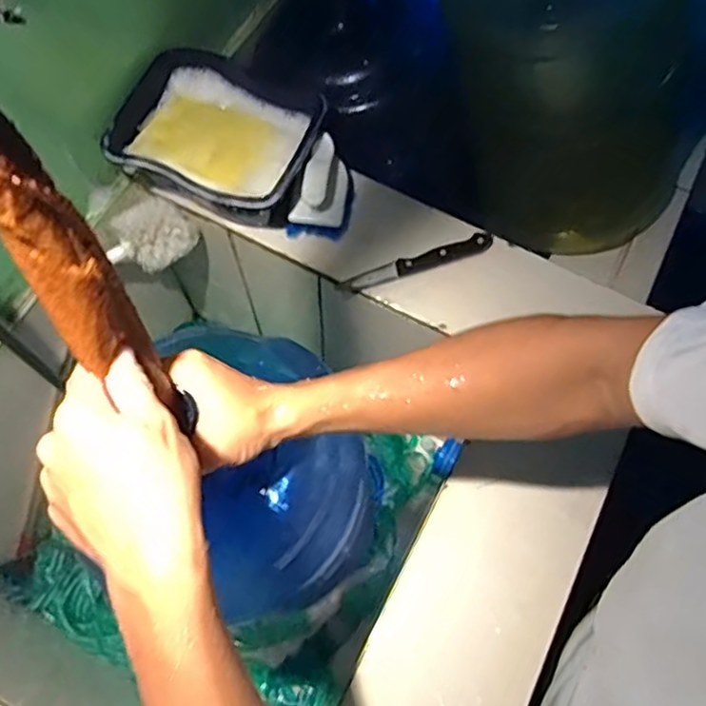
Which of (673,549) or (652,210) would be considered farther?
(652,210)

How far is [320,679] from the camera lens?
855 millimetres

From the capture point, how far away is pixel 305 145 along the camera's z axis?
2.196 ft

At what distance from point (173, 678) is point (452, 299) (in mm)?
496

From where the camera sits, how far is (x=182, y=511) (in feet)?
1.05

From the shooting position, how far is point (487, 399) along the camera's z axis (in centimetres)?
43.1

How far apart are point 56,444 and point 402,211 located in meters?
0.51

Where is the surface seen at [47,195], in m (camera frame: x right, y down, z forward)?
(-0.133, -0.068, 0.281)

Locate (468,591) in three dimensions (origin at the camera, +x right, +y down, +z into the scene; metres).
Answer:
(0.105, 0.217, 0.590)

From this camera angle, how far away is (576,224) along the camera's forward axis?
864 millimetres

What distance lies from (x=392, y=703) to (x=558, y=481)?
252 mm

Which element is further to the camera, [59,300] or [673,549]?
[673,549]

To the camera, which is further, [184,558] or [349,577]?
[349,577]

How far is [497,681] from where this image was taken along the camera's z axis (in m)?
0.56

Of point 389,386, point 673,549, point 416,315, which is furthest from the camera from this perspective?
point 416,315

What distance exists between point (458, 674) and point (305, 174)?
497mm

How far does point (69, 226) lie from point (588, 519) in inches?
20.48

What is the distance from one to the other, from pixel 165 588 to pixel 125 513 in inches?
1.68

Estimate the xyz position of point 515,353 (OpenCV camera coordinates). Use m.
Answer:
(0.106, 0.000, 0.424)

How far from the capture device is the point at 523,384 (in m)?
0.42

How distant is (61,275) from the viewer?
0.31 meters

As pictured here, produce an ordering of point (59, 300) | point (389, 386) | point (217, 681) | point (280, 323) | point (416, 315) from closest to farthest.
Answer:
1. point (217, 681)
2. point (59, 300)
3. point (389, 386)
4. point (416, 315)
5. point (280, 323)

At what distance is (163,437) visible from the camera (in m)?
0.34
